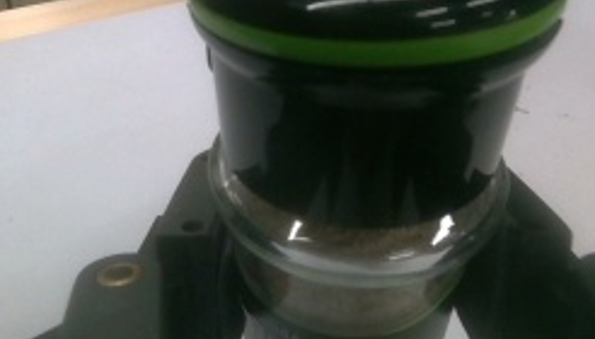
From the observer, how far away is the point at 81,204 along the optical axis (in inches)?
8.36

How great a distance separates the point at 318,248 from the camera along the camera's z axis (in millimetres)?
61

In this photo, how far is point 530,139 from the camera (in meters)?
0.268

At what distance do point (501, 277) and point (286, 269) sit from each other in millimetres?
31

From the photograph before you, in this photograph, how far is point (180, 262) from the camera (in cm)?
7.3

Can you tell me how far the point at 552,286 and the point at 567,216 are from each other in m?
0.174

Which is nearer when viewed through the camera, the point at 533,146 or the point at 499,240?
the point at 499,240

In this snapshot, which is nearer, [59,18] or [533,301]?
[533,301]

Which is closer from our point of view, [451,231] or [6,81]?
[451,231]

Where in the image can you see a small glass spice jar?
(371, 226)

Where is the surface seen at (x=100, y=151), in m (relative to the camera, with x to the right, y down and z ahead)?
(-0.091, -0.008, 0.239)

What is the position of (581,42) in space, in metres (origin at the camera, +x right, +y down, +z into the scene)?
(0.198, -0.089, 0.364)

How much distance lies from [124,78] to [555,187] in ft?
0.746

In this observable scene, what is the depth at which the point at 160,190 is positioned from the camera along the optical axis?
0.729ft

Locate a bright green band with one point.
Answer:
(378, 44)

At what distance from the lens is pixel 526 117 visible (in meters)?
0.284

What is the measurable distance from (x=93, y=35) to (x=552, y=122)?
277 millimetres

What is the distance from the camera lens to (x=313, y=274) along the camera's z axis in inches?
2.47

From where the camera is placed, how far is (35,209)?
20.9 centimetres
